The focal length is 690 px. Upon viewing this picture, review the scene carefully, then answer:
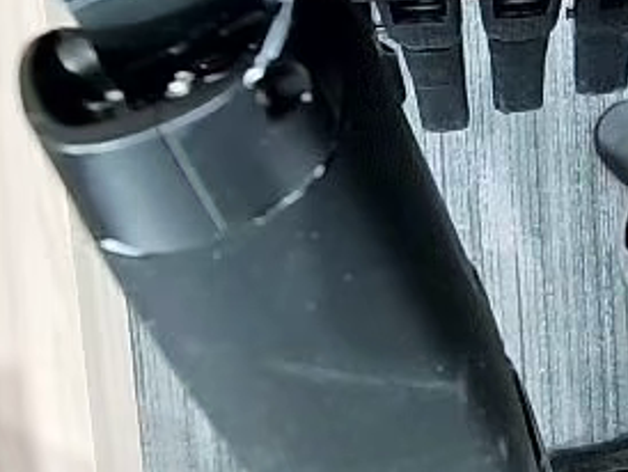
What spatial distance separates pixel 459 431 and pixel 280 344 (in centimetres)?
2.6

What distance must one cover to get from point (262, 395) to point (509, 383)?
0.033 meters

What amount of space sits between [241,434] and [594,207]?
0.514m

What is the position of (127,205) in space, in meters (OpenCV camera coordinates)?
(-0.016, -0.003, 0.063)

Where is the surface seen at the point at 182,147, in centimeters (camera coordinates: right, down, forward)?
(-1.1, -0.8, 6.0)

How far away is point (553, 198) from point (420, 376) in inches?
19.89

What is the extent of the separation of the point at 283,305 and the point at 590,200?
0.519 meters

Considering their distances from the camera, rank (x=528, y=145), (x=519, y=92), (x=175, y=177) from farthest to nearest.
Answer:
(x=528, y=145) > (x=519, y=92) > (x=175, y=177)

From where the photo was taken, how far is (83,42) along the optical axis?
6.4cm

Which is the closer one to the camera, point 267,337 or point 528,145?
point 267,337

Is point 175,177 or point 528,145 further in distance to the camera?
point 528,145

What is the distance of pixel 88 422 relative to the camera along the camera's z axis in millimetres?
620

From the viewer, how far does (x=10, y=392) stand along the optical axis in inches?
22.39

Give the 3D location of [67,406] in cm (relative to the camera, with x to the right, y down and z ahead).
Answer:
(-19.2, 13.4, 60.7)

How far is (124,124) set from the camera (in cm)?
6.1

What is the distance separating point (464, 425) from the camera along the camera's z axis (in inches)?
3.23

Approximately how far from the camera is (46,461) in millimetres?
603

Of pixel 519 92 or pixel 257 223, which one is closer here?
pixel 257 223

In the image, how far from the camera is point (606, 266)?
54.0cm

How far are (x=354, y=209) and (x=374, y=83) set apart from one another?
0.042 ft

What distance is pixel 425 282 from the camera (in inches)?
2.90

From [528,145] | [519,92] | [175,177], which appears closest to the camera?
[175,177]

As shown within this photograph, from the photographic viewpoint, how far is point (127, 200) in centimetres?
6.3
